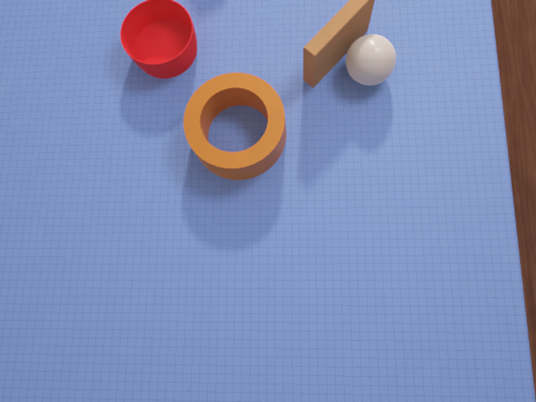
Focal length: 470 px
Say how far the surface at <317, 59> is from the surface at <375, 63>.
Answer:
2.5 inches.
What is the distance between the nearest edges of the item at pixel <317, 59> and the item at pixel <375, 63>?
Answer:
0.3 inches.
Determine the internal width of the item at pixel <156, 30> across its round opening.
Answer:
3.3 inches.
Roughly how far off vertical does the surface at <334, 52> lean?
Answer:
0 degrees.
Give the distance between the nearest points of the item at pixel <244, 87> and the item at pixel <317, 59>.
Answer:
1.8 inches.
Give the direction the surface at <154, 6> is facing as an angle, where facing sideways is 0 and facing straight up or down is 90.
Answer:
3 degrees.
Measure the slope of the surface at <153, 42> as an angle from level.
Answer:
0 degrees.
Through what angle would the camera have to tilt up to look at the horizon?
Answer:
77 degrees.
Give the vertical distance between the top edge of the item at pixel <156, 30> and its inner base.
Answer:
1.4 inches.
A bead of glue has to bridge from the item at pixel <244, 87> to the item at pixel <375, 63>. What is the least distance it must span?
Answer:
3.5 inches.
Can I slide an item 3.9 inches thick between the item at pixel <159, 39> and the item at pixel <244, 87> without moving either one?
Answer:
No.
